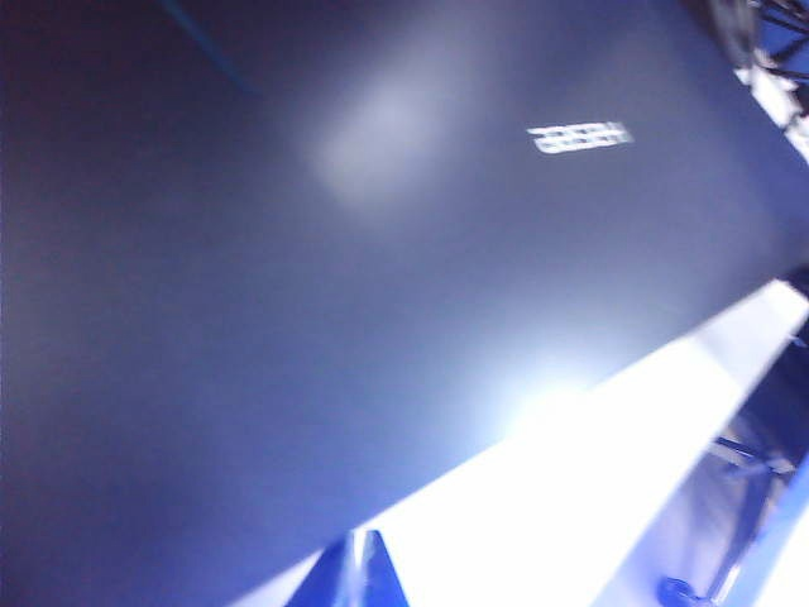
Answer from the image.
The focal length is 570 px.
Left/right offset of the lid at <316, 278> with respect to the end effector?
0.4 inches left.
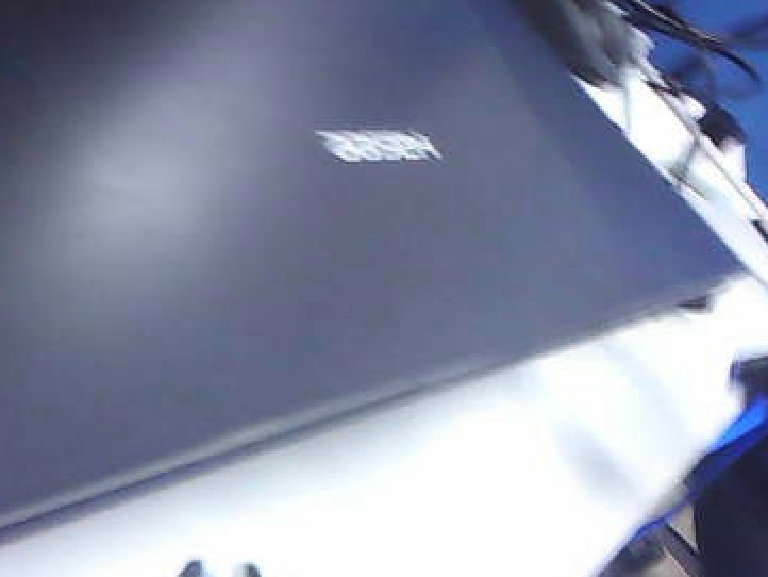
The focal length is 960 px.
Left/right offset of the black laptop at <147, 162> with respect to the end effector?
1.3 inches left.
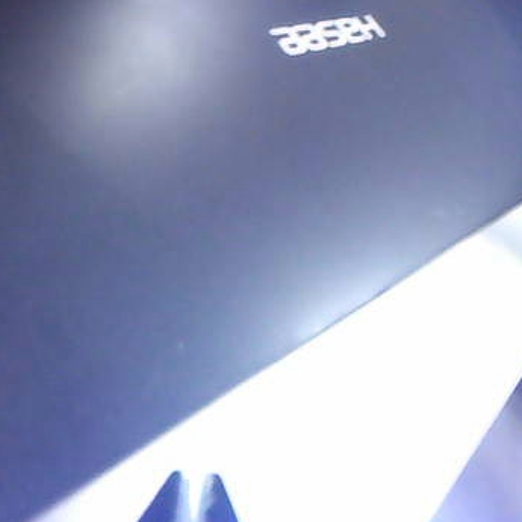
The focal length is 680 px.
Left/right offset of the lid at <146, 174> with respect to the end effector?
0.6 inches left.
